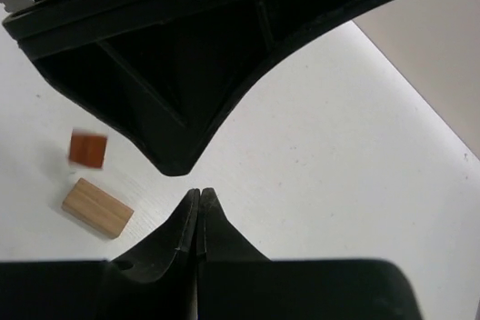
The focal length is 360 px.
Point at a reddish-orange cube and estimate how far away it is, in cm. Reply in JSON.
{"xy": [88, 146], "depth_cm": 36.6}
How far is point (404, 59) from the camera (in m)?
0.606
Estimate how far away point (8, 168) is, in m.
0.336
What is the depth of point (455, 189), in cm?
59.3
